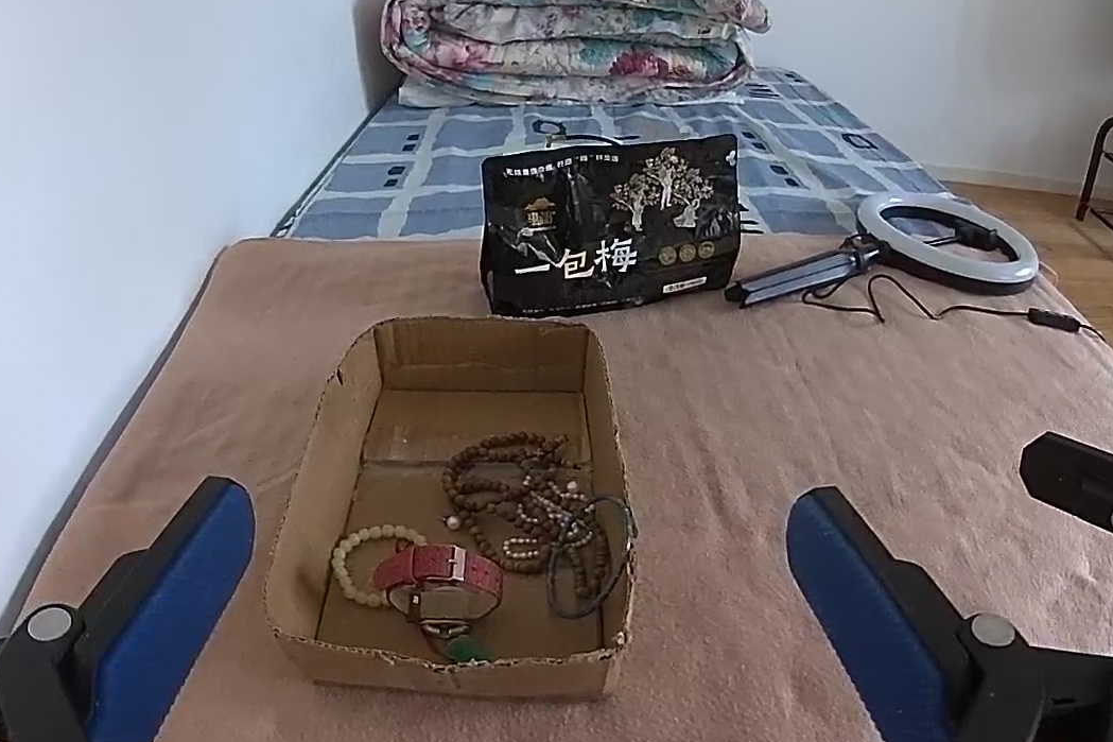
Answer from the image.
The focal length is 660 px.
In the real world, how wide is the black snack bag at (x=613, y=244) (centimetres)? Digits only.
14.9
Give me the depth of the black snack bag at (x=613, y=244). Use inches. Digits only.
22.3
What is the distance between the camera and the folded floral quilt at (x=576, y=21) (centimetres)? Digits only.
115.1
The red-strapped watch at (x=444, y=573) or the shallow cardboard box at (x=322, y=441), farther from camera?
shallow cardboard box
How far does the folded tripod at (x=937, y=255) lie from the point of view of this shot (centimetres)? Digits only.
61.0
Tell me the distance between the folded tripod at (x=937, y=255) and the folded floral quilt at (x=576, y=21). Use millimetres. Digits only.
799
